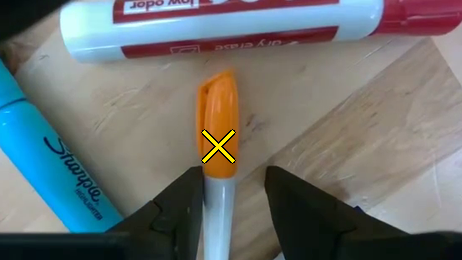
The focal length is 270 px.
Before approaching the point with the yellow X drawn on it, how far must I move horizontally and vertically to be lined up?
Jog 0.8 cm to the left and 2.0 cm up.

